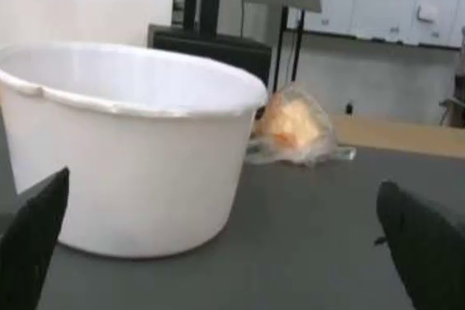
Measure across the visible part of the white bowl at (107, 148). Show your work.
Physical size ≈ 17.6 cm
Edge pixels: (4, 132), (240, 170)
Size in the image = √((240 - 4)² + (170 - 132)²) = 239 px
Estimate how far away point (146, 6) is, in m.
0.768
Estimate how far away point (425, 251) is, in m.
0.105
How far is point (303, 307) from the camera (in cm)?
27.7
